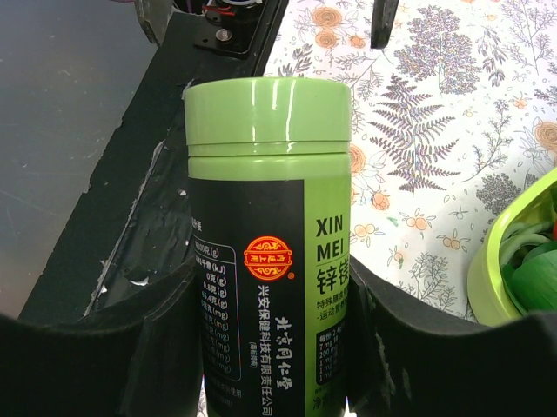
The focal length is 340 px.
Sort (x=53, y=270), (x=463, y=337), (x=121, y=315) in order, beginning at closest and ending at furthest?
1. (x=463, y=337)
2. (x=121, y=315)
3. (x=53, y=270)

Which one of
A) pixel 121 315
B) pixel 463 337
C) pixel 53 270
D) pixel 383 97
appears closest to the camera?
pixel 463 337

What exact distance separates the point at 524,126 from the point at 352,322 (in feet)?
1.294

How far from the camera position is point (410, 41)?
0.428 m

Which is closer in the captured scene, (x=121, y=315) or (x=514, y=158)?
(x=121, y=315)

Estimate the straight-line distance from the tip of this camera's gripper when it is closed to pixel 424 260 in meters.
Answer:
0.217

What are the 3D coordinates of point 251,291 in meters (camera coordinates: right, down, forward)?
(-0.007, 0.021, 0.089)

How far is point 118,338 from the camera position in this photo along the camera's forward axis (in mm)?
58

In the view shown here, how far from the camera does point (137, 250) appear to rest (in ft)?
1.029

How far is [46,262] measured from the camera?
1.003 ft

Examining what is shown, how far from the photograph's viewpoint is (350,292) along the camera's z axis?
110 mm

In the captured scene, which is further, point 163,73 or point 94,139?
point 163,73

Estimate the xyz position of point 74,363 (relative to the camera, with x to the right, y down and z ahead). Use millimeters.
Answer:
(-30, 22, 50)

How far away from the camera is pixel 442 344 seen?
0.050m

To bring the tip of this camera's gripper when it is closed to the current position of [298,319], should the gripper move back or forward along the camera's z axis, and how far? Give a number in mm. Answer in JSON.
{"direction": "back", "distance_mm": 58}

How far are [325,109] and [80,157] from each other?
1.124 feet

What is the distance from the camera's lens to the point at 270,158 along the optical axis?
0.083 meters

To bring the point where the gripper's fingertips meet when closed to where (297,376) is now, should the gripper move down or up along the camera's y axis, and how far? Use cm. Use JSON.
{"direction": "down", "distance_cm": 2.6}

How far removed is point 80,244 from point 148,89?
0.615ft

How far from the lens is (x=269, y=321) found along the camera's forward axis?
9.0 cm

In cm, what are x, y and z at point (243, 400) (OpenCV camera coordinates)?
(-1.0, 5.4, 9.7)

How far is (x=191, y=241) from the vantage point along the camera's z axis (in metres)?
0.320

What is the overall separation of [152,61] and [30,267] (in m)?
0.260

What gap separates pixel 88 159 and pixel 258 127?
0.331 m

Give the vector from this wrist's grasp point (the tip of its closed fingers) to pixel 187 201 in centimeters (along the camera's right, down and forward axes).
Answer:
(-8.8, -2.9, 18.6)

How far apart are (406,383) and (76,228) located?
332mm

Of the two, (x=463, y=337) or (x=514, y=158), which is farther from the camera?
(x=514, y=158)
